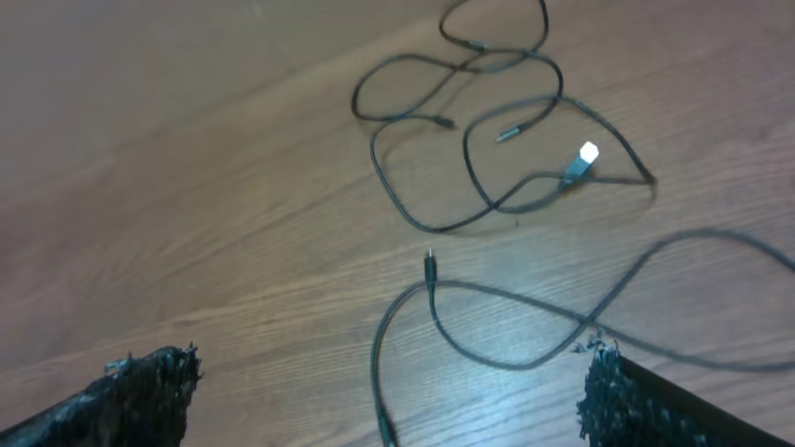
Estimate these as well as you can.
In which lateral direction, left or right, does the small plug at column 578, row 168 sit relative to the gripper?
right
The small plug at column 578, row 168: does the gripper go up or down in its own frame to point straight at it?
down
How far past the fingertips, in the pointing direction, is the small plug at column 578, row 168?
0.307 m
